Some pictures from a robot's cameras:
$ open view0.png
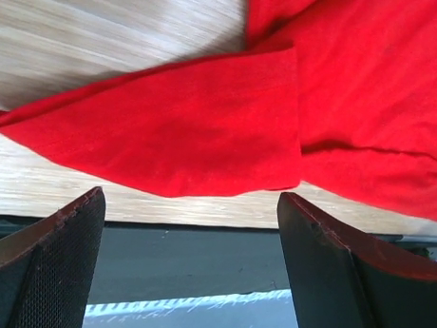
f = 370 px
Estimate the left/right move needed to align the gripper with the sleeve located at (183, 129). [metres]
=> 0.007 m left
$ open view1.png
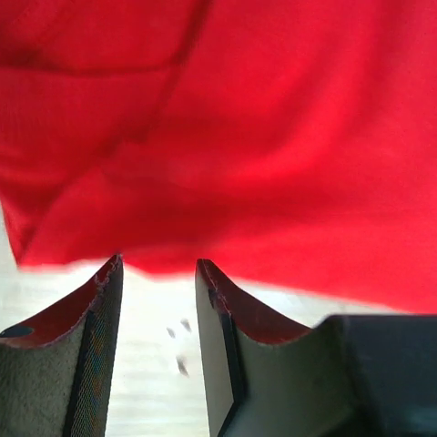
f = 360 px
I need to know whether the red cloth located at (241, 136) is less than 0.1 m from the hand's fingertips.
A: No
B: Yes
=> B
